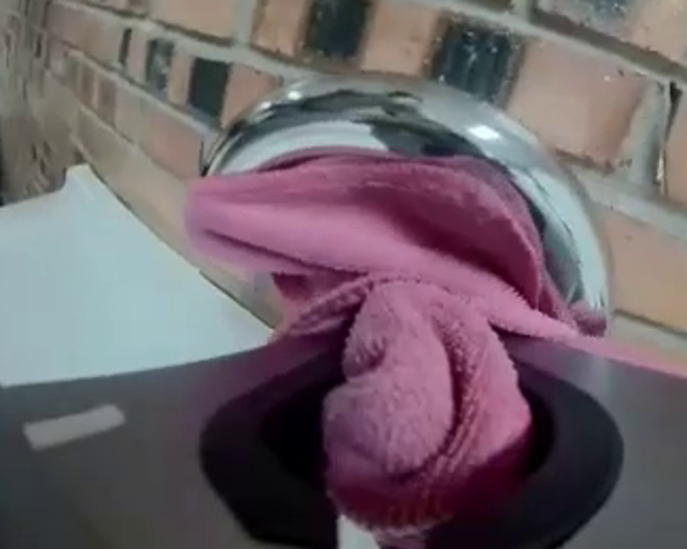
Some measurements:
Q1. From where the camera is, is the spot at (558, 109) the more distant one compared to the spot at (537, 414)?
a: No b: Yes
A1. b

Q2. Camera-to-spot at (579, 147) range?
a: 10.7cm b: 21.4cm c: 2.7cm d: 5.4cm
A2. a

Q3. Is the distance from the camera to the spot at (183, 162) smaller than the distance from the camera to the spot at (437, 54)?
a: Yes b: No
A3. b

